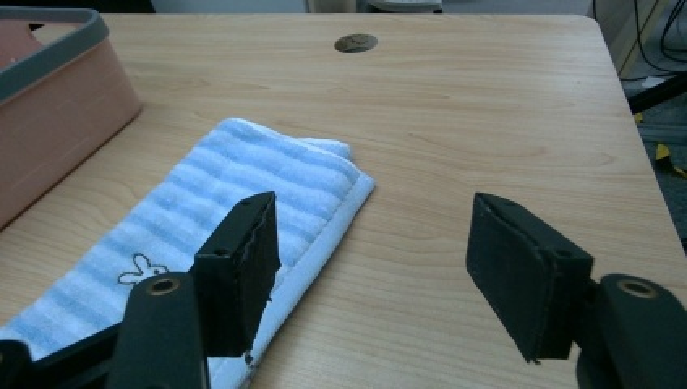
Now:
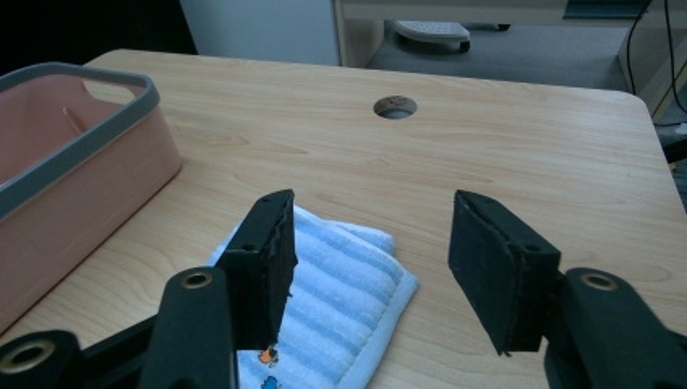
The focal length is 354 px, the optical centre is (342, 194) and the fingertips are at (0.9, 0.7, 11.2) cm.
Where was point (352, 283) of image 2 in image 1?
[308, 184]
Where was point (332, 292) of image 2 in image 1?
[288, 193]
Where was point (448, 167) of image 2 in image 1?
[406, 89]
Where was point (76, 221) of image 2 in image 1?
[28, 153]
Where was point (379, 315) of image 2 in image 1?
[335, 208]
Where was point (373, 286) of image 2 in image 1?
[328, 183]
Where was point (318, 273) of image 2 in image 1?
[275, 178]
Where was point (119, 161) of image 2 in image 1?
[69, 93]
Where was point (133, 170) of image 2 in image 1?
[87, 106]
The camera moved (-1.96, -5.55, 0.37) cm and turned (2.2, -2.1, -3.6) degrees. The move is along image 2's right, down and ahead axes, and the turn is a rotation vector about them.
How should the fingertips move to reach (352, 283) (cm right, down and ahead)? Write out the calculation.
Same point in image 1: (308, 184)
Lens distortion: small
With the camera's turn undone = (308, 184) rotated by (-2.2, 2.1, 3.6) degrees = (321, 196)
Parallax in y = 196 - 283 = -87 px
Pixels from centre = 196 - 194 = 2 px
Depth = (focal length · move down - pixels from centre · move ahead) / parallax = (354 · (-5.55) - 2 · 0.37) / (-87) = (-1964.7 - 0.74) / (-87) = -1965.44 / (-87) = 22.6 cm
Right of the camera = (x - centre x) · depth / focal length = (352 - 342) · 22.6 / 354 = 0.6 cm
Down from the camera = (y - centre y) · depth / focal length = (283 - 194) · 22.6 / 354 = 5.7 cm
From the fingertips = (right, down, depth) - fingertips = (0.6, 5.7, 22.6) - (0.9, 0.7, 11.2) = (-0.3, 5.0, 11.4) cm
Between the fingers? no
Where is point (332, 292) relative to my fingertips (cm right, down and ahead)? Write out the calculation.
Same point in image 1: (288, 193)
Lens distortion: small
With the camera's turn undone = (288, 193) rotated by (-2.2, 2.1, 3.6) degrees = (301, 204)
Parallax in y = 204 - 292 = -88 px
Pixels from centre = 204 - 194 = 10 px
Depth = (focal length · move down - pixels from centre · move ahead) / parallax = (354 · (-5.55) - 10 · 0.37) / (-88) = (-1964.7 - 3.7) / (-88) = -1968.4 / (-88) = 22.4 cm
Right of the camera = (x - centre x) · depth / focal length = (332 - 342) · 22.4 / 354 = -0.6 cm
Down from the camera = (y - centre y) · depth / focal length = (292 - 194) · 22.4 / 354 = 6.2 cm
From the fingertips = (right, down, depth) - fingertips = (-0.6, 6.2, 22.4) - (0.9, 0.7, 11.2) = (-1.5, 5.5, 11.2) cm
Between the fingers? no
